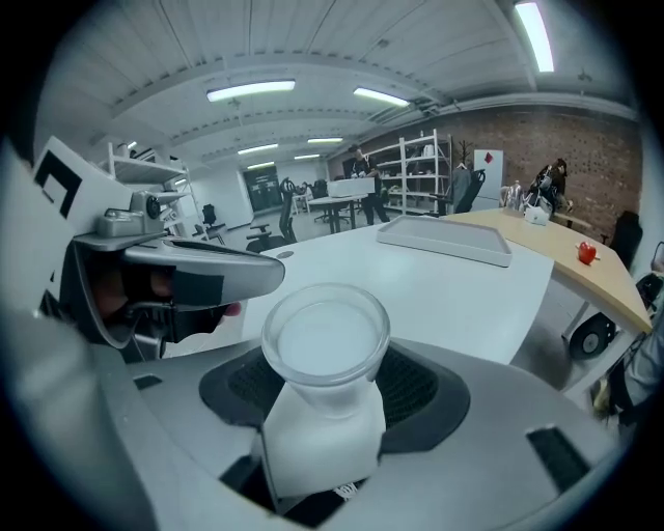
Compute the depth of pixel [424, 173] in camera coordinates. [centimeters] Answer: 307.4
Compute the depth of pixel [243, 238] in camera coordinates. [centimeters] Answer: 434.0
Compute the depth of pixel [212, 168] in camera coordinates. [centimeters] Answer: 466.6
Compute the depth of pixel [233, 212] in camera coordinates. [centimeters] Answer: 572.0
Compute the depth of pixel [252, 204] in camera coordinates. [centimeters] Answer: 592.0
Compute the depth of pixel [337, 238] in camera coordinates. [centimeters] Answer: 57.0
